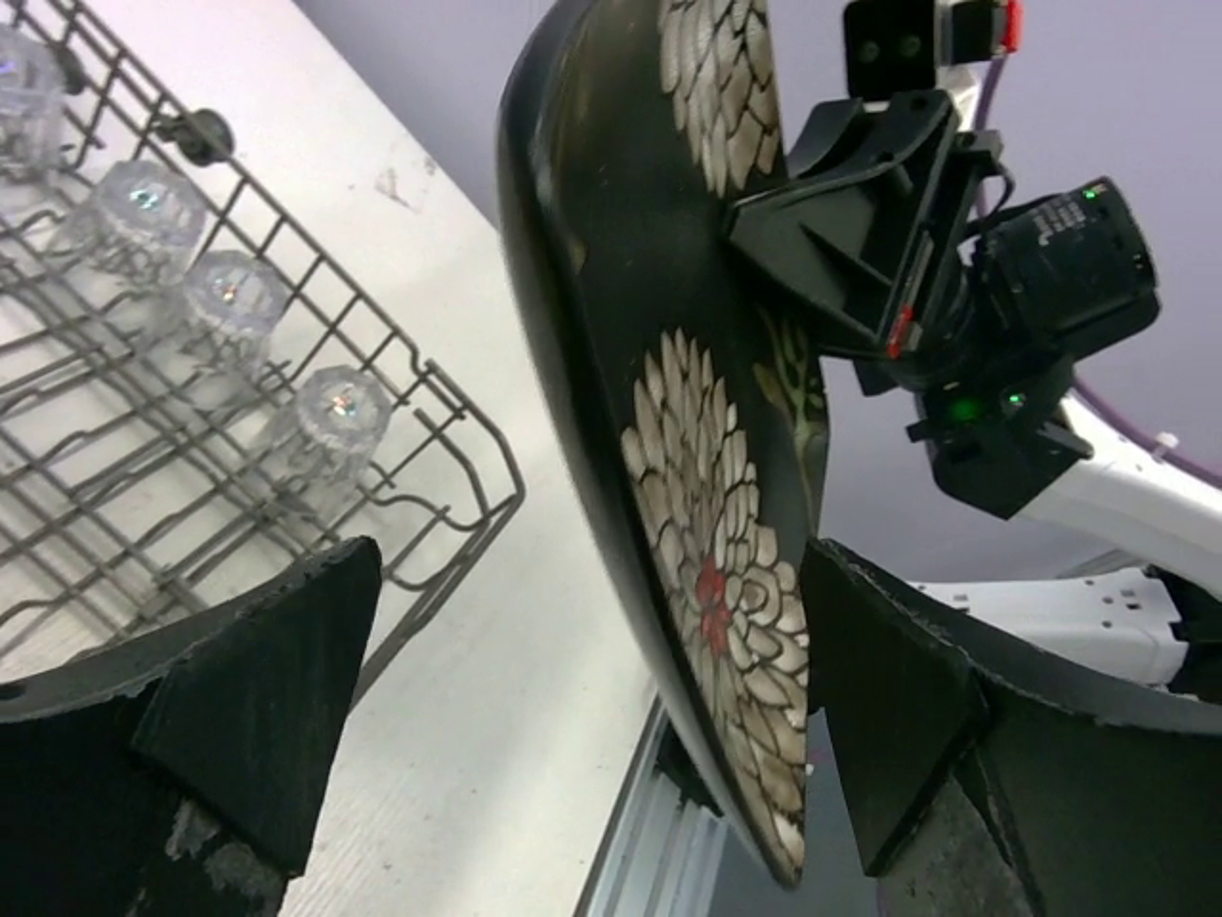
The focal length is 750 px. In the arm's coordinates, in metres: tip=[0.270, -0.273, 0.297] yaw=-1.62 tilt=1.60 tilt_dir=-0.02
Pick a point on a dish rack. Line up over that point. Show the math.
Dish rack: at (134, 526)
Spot straight below the gripper: (137, 887)
Gap right in the image: about -0.067 m
Gap up in the image: about 0.149 m
Image right, in the arm's axes = (cos(yaw), sin(yaw)) = (cos(-1.62), sin(-1.62)) = (-0.049, -0.999)
Image up, in the arm's axes = (-sin(yaw), cos(yaw)) = (0.999, -0.049)
Move = gap right * image right + gap up * image up = -0.067 * (-0.049, -0.999) + 0.149 * (0.999, -0.049) = (0.152, 0.060) m
Target = tip + move = (0.270, -0.273) + (0.152, 0.060) = (0.422, -0.213) m
Distance to move = sqrt(0.152^2 + 0.060^2) = 0.163 m
Already lined up (within 0.02 m)? 0.163 >= 0.02, so no
